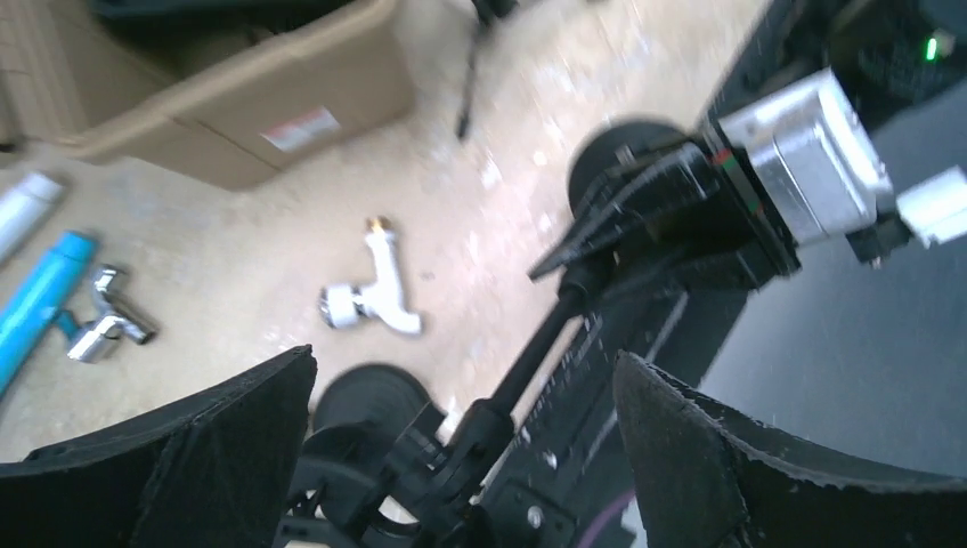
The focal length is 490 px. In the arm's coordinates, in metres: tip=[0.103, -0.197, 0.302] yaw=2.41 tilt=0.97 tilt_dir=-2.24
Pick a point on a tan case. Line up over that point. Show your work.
Tan case: pixel (222, 107)
Going straight down, the gripper lands at: (506, 345)
Offset right in the picture ≈ -0.186 m
Offset up in the picture ≈ 0.158 m
Picture right, in the arm's axes = (cos(yaw), sin(yaw)) = (cos(2.41), sin(2.41)) = (-0.744, 0.668)
Picture up, in the arm's axes = (-sin(yaw), cos(yaw)) = (-0.668, -0.744)
Move = offset right · picture right + offset up · picture up = -0.186 · (-0.744, 0.668) + 0.158 · (-0.668, -0.744) = (0.033, -0.242) m
New position = tip + move = (0.103, -0.197) + (0.033, -0.242) = (0.136, -0.439) m
Length of the move = √(0.033² + (-0.242)²) = 0.244 m
Lined up before the move (within 0.02 m)? 0.244 ≥ 0.02, so no
